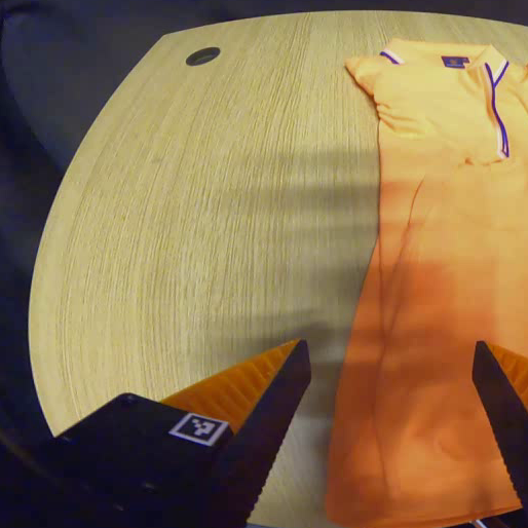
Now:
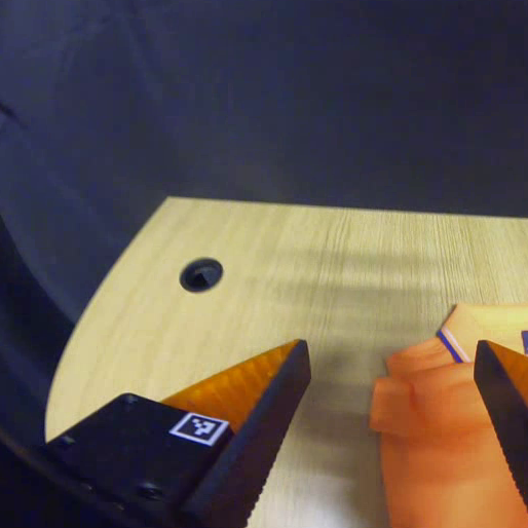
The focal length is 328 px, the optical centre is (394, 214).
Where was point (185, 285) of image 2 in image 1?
[190, 63]
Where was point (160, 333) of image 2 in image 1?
[174, 92]
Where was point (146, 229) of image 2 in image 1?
[145, 58]
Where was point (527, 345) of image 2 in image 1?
[440, 61]
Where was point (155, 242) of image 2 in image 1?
[154, 61]
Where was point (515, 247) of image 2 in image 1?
[431, 23]
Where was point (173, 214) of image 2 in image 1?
[168, 42]
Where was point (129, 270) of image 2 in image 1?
[141, 76]
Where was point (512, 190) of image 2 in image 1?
out of view
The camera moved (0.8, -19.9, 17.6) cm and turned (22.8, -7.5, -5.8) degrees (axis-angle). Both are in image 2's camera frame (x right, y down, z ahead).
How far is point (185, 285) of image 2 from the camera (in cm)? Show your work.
Same point in image 1: (190, 63)
Lens distortion: too large to triangulate
Depth by eye ≈ 31.4 cm
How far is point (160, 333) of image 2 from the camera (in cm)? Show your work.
Same point in image 1: (174, 92)
Lens distortion: too large to triangulate
Depth by eye ≈ 25.8 cm
